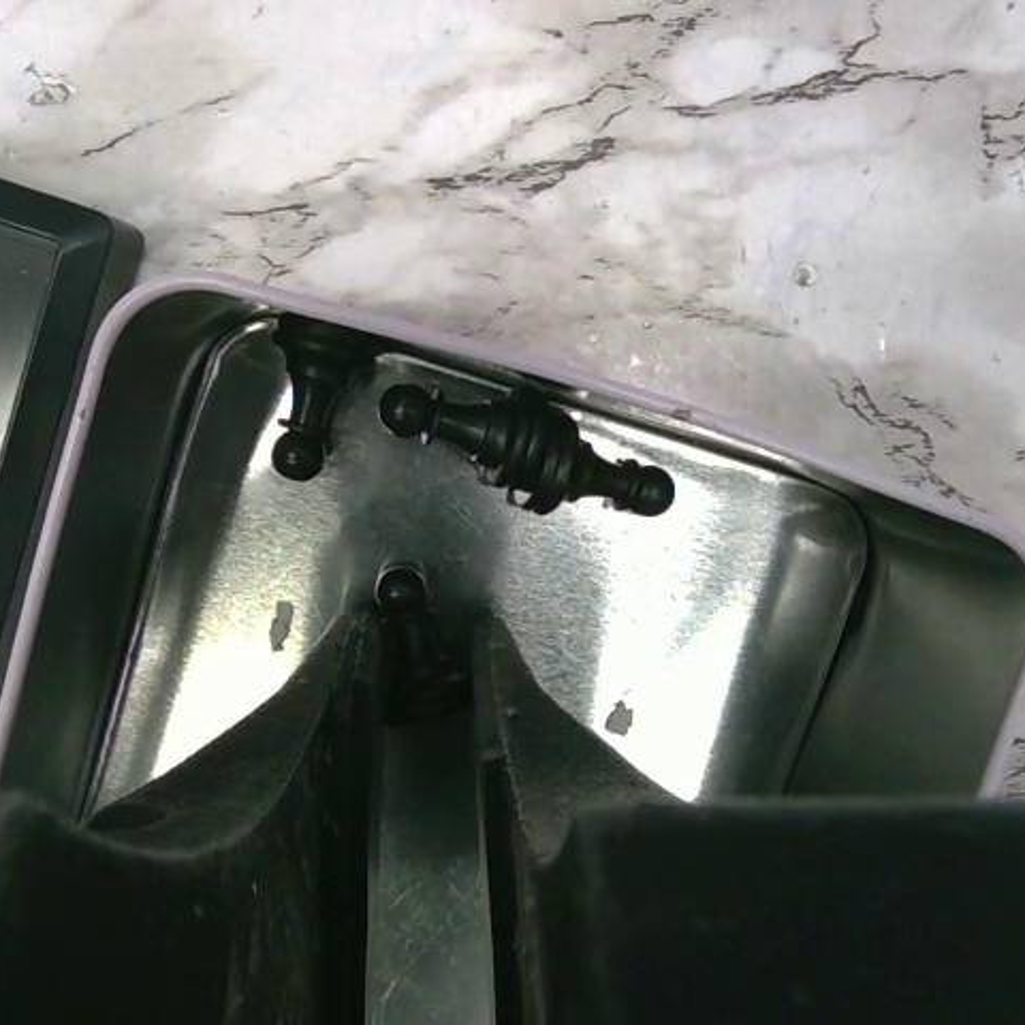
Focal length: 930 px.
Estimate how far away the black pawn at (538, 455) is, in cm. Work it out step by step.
Physical span ≈ 4.2 cm
Endpoints: (413, 384), (643, 516)
Span in the image = √((643 - 413)² + (516 - 384)²) = 265 px
Depth = focal length × physical span / span in the image = 930 × 4.2 / 265 = 14.7 cm
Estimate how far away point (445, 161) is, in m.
0.15
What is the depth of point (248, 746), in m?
0.09
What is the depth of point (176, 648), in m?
0.15
